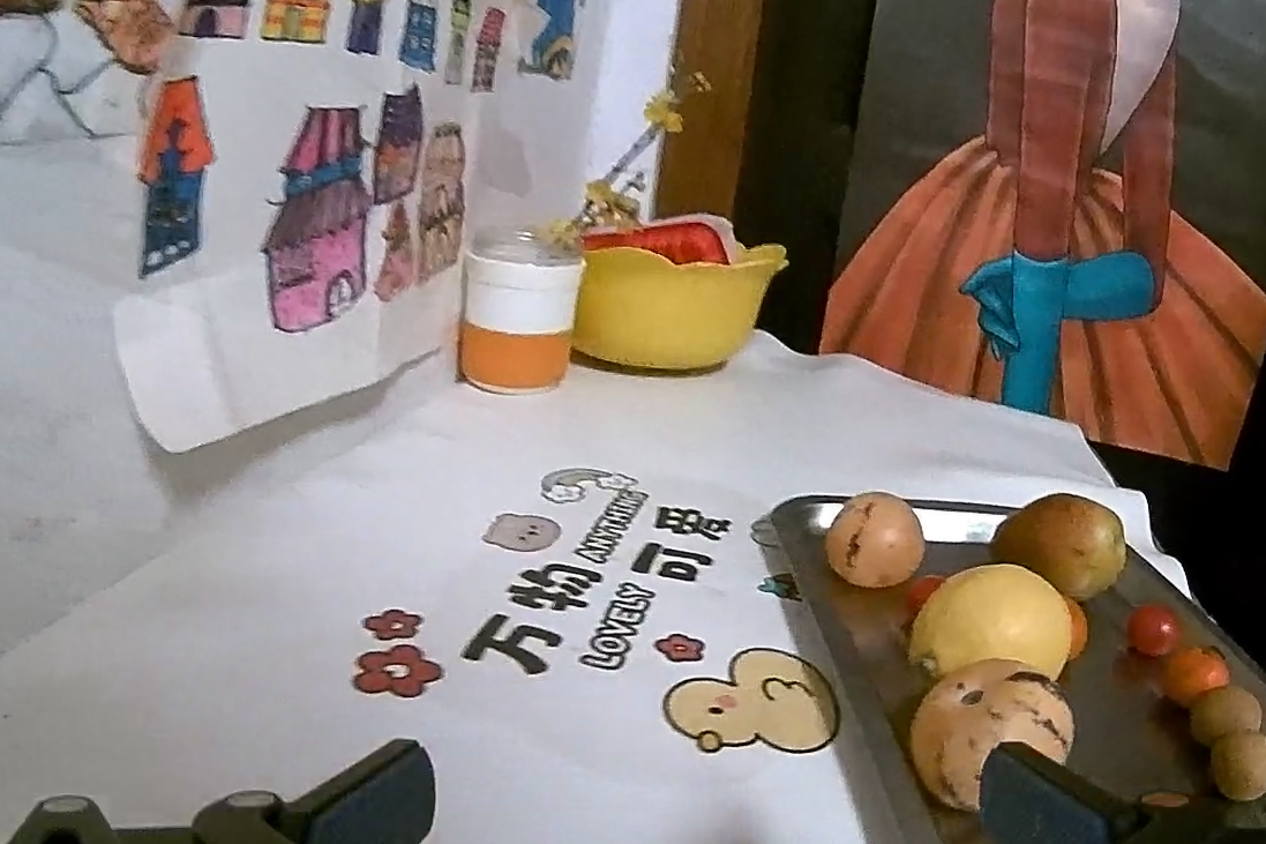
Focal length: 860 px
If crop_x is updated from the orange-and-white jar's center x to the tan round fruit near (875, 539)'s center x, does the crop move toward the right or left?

Right

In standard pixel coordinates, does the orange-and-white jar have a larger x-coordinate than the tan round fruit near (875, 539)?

No

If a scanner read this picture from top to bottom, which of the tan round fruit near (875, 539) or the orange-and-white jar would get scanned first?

The orange-and-white jar

